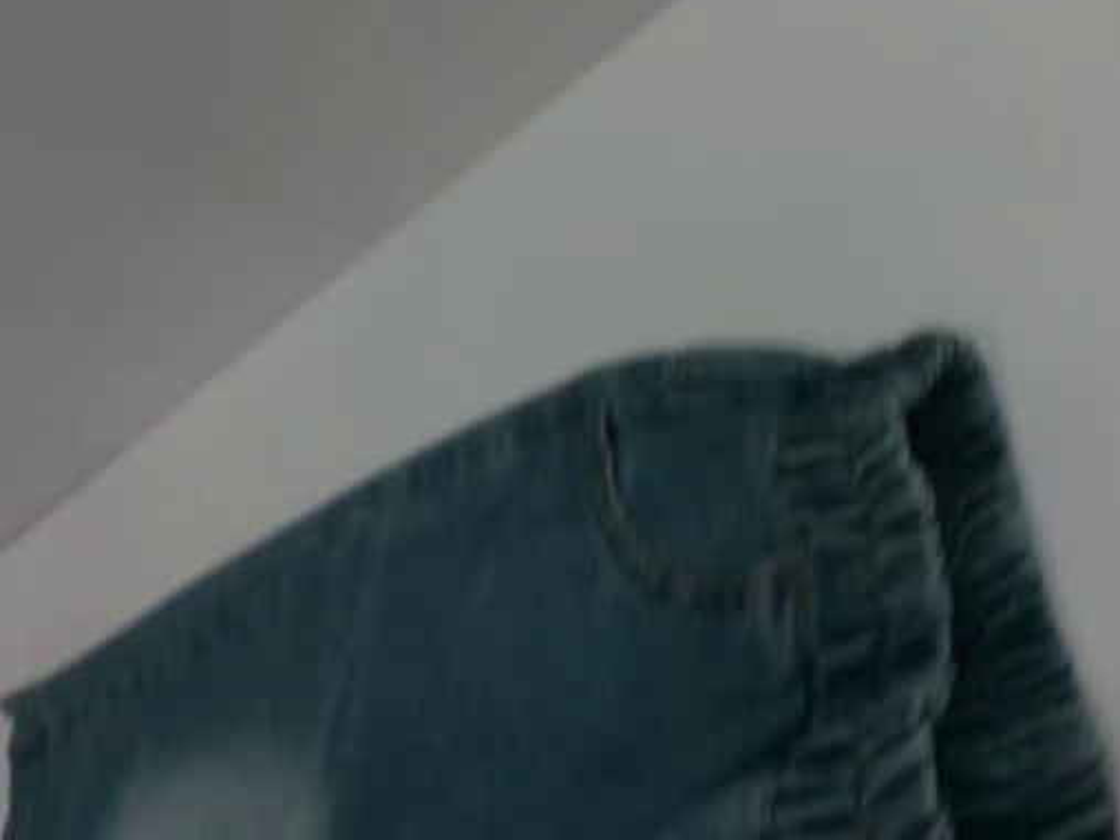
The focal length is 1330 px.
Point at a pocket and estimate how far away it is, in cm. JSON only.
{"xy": [690, 525], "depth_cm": 39.5}
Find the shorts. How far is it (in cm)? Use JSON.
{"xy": [719, 595], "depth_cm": 37.6}
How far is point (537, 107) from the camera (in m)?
0.536
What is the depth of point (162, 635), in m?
0.581
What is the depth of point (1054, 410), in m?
0.339
